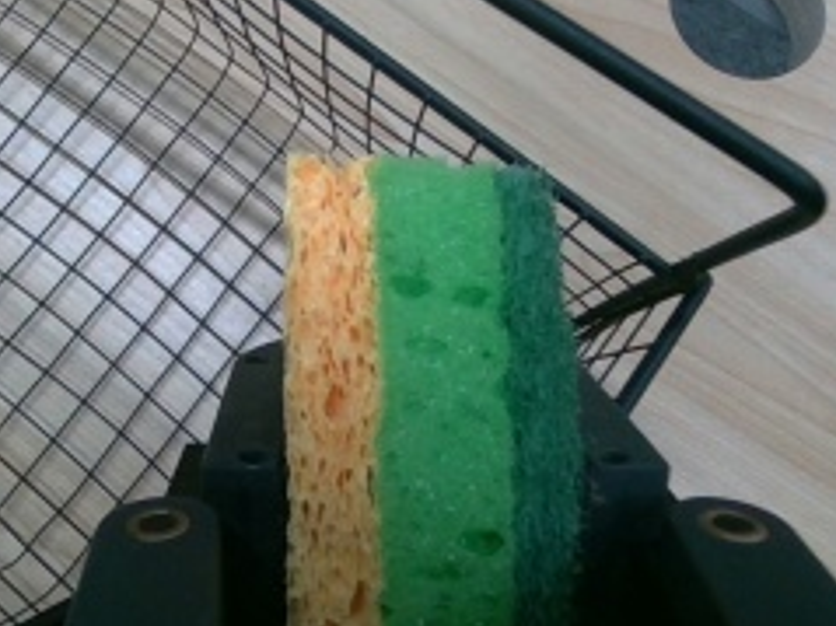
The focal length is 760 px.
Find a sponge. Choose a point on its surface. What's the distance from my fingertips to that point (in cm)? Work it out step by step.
Where the fingertips would meet: pixel (398, 396), depth: about 11.2 cm
Sponge: pixel (428, 400), depth: about 7.1 cm
Forward = object depth - fingertip depth = 7.1 - 11.2 = -4.1 cm
Right of the fingertips: about 0.0 cm
Down from the fingertips: about -0.2 cm
Total distance = sqrt(forward^2 + right^2 + down^2) = sqrt((-4.1)^2 + 0.0^2 + (-0.2)^2) = 4.1 cm
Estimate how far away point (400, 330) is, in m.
0.07
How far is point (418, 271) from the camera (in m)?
0.07
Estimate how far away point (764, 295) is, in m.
0.22
